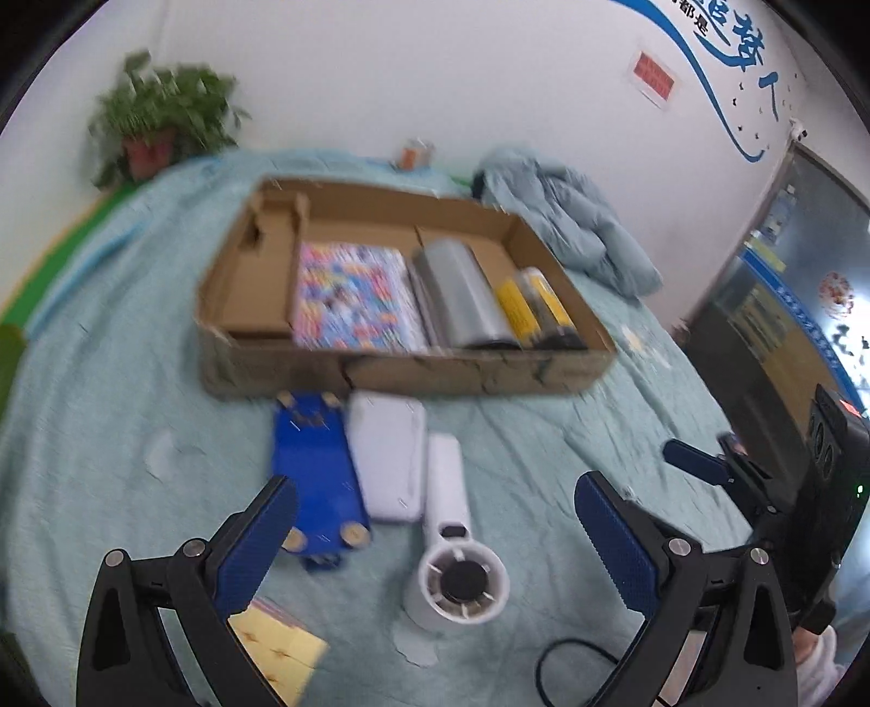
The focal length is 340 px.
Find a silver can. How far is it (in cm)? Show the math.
Pixel: (463, 293)
Edges: (423, 320), (490, 286)
Size in pixels = sqrt((490 - 423)^2 + (320 - 286)^2) = 75 px
True size ≈ 8.0 cm
Depth = focal length * true size / size in pixels = 340 * 8.0 / 75 = 36.3 cm
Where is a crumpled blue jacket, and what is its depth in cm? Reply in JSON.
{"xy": [576, 227], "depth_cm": 63.2}
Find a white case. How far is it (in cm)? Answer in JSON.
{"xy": [388, 456], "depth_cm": 26.2}
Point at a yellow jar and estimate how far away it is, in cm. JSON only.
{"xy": [535, 307], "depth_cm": 35.2}
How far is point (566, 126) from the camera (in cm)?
87.7
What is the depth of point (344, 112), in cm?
71.7
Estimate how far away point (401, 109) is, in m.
0.755
